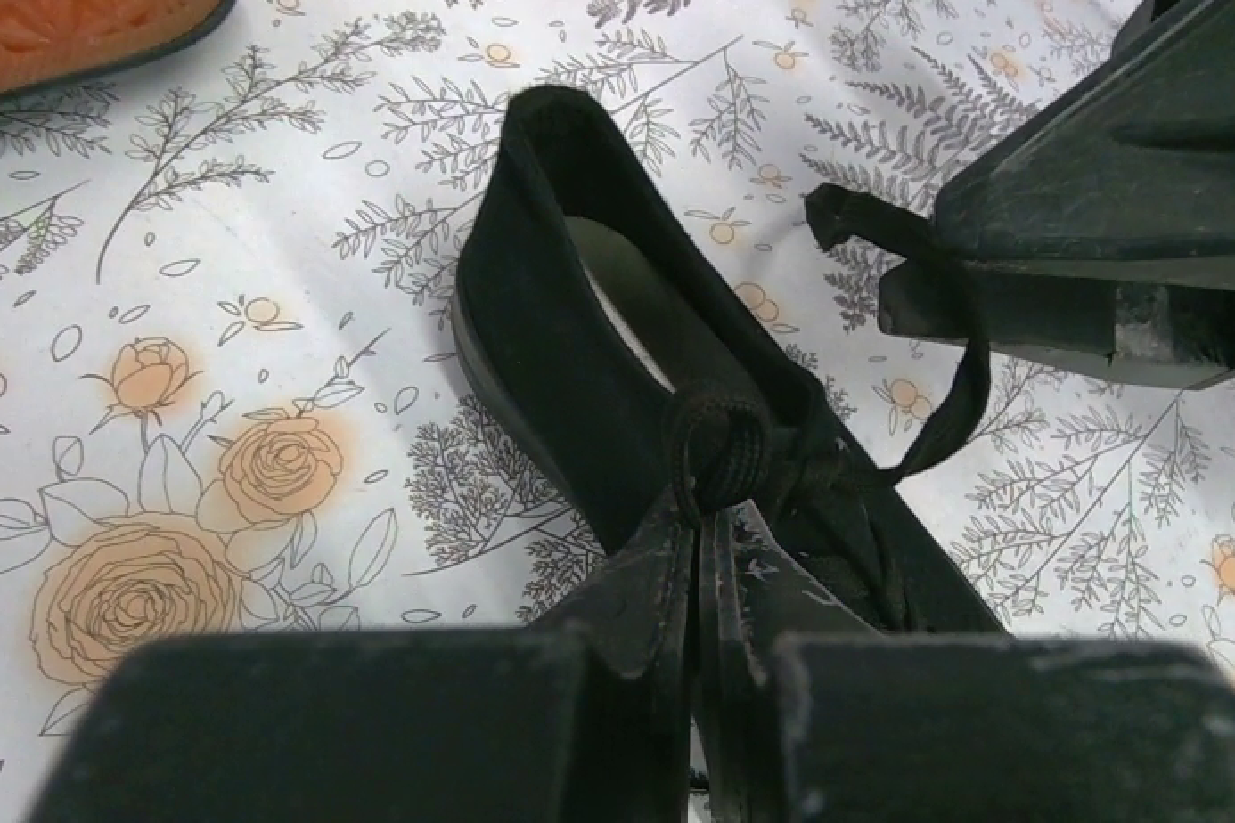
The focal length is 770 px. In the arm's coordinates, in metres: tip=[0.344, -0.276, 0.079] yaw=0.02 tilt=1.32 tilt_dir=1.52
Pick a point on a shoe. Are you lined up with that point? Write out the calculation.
Shoe: at (635, 378)
Going straight down, the gripper lands at: (708, 500)
Gap right in the picture ~ -0.015 m
Gap up in the picture ~ 0.025 m
Picture right, in the arm's axes = (cos(yaw), sin(yaw)) = (cos(0.02), sin(0.02)) = (1.000, 0.020)
Picture up, in the arm's axes = (-sin(yaw), cos(yaw)) = (-0.020, 1.000)
Move = gap right * picture right + gap up * picture up = -0.015 * (1.000, 0.020) + 0.025 * (-0.020, 1.000) = (-0.015, 0.025) m
New position = tip + move = (0.344, -0.276) + (-0.015, 0.025) = (0.329, -0.251) m
Distance to move = sqrt((-0.015)**2 + 0.025**2) = 0.029 m
Lined up (within 0.02 m)? 0.029 >= 0.02, so no
